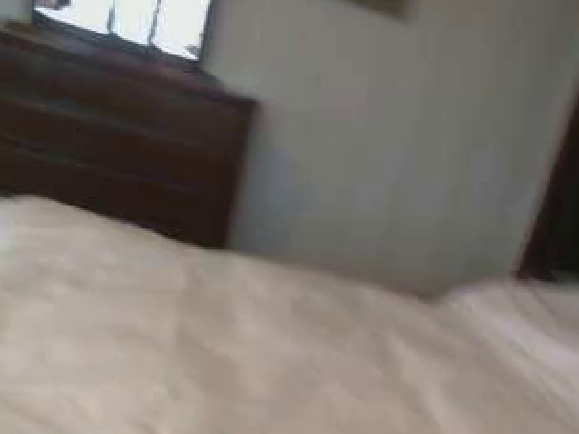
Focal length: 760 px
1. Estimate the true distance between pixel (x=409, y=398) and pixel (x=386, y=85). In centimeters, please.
Roughly 271.3 centimeters in a straight line.
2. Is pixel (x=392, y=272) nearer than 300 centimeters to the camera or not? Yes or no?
no
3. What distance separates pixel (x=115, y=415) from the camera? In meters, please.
0.853 meters from the camera.
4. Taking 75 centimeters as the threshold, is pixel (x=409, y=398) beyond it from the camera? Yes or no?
yes
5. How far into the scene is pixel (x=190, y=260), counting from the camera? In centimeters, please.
It's about 152.3 centimeters away.
